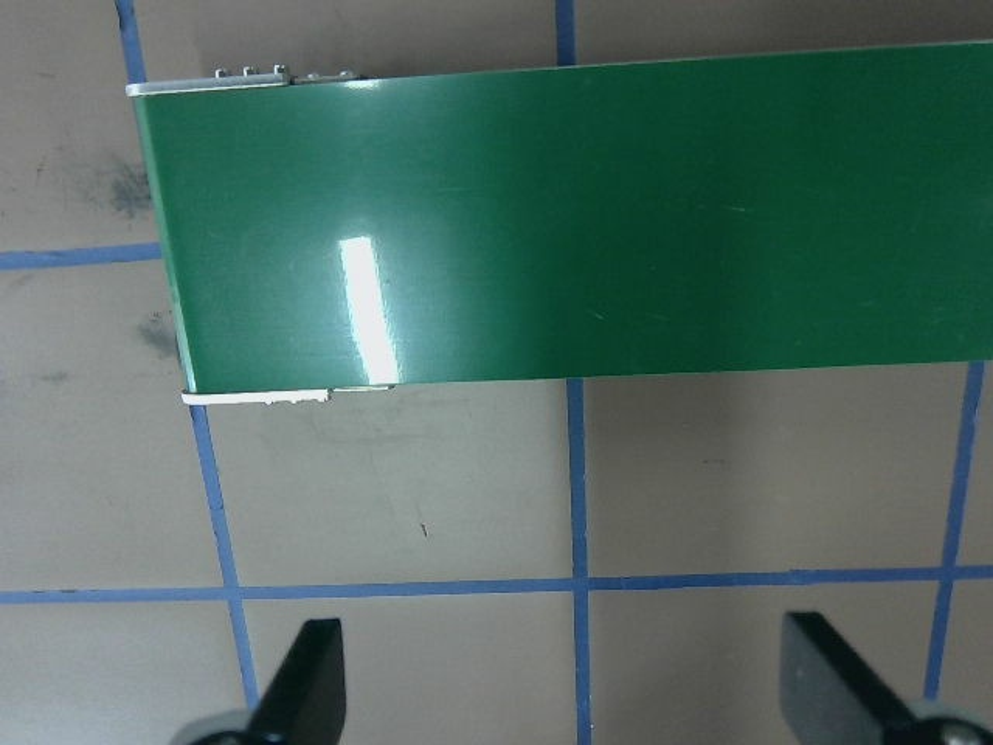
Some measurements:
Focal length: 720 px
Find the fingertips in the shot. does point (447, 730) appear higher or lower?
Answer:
lower
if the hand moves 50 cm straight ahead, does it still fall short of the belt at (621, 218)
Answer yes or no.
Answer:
no
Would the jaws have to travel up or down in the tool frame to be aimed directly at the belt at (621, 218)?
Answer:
up
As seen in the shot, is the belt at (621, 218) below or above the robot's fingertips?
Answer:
above
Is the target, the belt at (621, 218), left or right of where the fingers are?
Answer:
right
